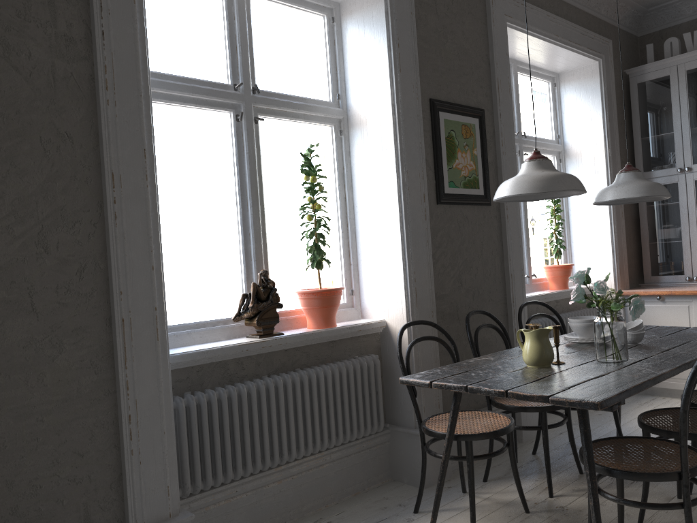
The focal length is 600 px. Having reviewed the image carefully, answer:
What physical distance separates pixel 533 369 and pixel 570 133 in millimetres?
3247

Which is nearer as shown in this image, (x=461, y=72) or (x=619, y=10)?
(x=461, y=72)

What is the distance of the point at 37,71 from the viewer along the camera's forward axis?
2.08 m

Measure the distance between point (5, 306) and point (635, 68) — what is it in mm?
5069

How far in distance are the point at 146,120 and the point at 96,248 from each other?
526 mm

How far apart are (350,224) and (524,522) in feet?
5.93

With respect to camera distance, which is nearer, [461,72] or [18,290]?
[18,290]

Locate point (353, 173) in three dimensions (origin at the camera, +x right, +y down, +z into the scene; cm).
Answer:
(-12, -51, 353)

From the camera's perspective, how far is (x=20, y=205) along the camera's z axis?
202 cm

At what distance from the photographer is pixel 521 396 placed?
2166mm

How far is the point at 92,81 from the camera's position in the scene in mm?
2206

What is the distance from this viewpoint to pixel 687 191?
203 inches

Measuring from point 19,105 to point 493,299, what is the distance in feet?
9.09

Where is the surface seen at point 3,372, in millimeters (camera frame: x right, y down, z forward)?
(-1212, 363, 1966)

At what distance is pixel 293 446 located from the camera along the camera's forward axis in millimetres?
2865

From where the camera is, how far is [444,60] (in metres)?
3.62

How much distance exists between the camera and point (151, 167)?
2318 mm

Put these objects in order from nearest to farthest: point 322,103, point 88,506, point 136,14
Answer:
point 88,506, point 136,14, point 322,103

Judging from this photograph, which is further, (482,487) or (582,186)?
(482,487)

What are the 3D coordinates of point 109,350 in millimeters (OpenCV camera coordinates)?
(-968, 324, 2199)

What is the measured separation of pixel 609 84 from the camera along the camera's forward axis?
16.6 feet

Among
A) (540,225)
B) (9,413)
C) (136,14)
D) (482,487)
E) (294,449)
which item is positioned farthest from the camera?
(540,225)

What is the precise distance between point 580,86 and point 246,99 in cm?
324
